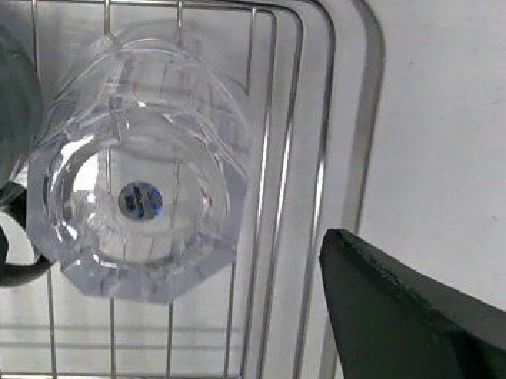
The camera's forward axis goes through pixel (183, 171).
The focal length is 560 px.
What would the camera-frame (x right, y forward, z up) coordinates of the unreadable sticker be, in cm, if you shifted the origin to the gripper's fingertips?
(-0.7, 1.5, 0.8)

